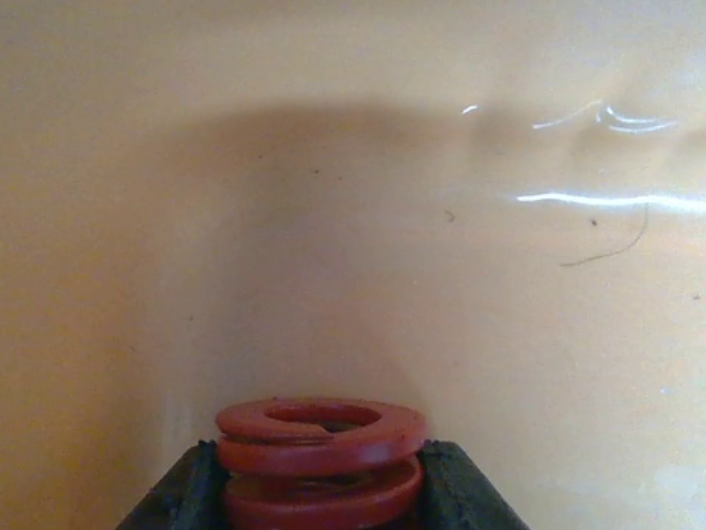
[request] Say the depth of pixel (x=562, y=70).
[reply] 9.3 centimeters.
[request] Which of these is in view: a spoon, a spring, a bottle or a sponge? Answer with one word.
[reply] Spring
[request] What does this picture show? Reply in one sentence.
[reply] A red coil spring is held between two dark gripper fingers above a smooth, shiny tan surface with a few specks and a thin strand on it.
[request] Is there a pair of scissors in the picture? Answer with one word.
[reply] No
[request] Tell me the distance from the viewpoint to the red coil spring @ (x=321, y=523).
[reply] 6.9 centimeters.
